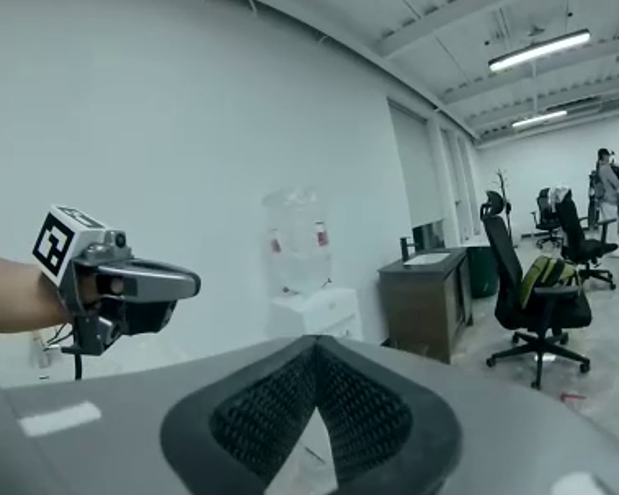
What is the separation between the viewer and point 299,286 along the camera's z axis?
1092mm

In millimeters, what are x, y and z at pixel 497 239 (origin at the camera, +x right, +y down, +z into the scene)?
(1149, -23, 1287)

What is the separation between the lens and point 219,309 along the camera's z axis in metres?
1.180

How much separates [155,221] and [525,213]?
6.100 m

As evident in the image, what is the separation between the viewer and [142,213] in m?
0.961

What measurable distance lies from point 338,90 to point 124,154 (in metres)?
1.692

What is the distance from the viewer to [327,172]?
1691 millimetres

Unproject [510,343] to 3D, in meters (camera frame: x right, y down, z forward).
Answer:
(1.560, 0.809, 1.576)

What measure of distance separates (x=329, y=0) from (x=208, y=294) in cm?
229.8

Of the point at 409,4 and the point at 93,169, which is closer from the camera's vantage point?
the point at 93,169

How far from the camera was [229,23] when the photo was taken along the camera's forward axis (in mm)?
1170

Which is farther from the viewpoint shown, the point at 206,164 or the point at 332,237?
the point at 332,237

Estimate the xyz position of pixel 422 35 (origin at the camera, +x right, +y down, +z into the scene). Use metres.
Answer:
(1.038, -1.940, 1.650)

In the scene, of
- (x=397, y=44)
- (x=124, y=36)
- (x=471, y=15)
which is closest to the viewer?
(x=124, y=36)

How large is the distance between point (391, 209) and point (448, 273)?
2.863ft

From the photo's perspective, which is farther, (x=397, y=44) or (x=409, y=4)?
(x=397, y=44)

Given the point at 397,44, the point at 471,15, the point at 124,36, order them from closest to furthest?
the point at 124,36
the point at 471,15
the point at 397,44

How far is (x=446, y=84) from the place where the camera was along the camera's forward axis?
284.4cm

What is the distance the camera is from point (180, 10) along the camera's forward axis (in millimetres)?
962

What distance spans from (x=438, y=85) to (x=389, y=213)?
247.6 cm

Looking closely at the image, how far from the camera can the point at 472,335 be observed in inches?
73.56

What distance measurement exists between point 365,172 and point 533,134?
184.80 inches

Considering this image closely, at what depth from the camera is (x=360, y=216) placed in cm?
190.4
